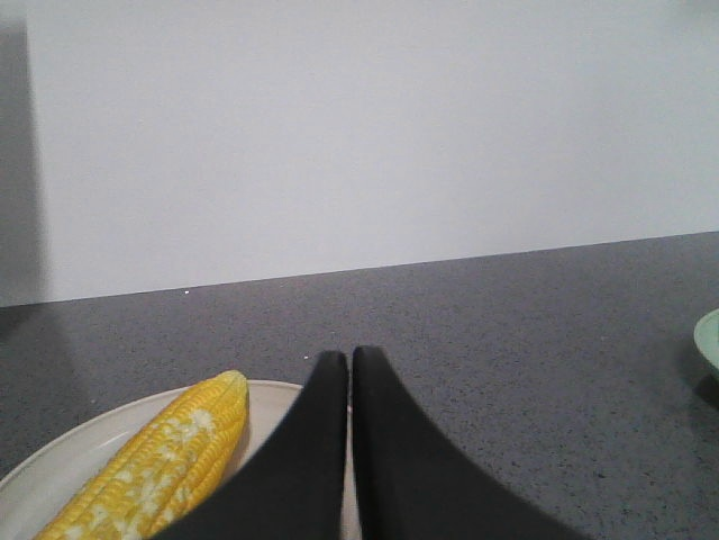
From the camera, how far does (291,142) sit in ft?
2.03

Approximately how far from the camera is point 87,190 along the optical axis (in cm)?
60.5

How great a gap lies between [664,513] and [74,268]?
59.2cm

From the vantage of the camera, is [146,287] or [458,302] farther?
[146,287]

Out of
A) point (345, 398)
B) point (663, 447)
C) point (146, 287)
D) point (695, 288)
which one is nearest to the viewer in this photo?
point (345, 398)

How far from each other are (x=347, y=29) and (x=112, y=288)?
388mm

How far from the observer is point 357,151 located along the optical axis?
63.2 centimetres

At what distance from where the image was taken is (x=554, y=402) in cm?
35.2

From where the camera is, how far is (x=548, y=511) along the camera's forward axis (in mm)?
263

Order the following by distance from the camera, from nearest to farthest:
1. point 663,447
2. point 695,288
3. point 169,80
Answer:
point 663,447 → point 695,288 → point 169,80

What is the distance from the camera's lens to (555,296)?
0.52 metres

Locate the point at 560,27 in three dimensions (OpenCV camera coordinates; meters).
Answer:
(0.233, -0.238, 0.623)

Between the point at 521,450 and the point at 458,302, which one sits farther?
the point at 458,302

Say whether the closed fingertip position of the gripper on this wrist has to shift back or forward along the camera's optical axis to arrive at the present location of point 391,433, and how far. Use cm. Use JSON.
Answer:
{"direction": "back", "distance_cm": 3.8}

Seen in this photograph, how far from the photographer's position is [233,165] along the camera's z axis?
0.62 meters

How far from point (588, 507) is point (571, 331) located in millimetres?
204

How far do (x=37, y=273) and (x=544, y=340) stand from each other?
53.5cm

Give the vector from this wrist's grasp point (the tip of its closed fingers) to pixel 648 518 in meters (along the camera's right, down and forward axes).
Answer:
(0.137, 0.097, 0.136)

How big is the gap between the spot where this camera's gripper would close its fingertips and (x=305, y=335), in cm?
35.7

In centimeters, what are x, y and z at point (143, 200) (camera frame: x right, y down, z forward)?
(-22.9, -4.6, 61.6)

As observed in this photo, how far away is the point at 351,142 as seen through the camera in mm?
628

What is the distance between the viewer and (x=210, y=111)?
0.60m

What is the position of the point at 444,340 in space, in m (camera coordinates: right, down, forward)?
(0.076, 0.079, 0.448)

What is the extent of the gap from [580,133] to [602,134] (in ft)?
0.09

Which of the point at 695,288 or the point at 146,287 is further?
the point at 146,287

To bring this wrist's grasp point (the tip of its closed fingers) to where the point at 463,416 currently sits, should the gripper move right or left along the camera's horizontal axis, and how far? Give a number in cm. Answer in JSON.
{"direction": "right", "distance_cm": 6.9}

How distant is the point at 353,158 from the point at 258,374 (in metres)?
0.30
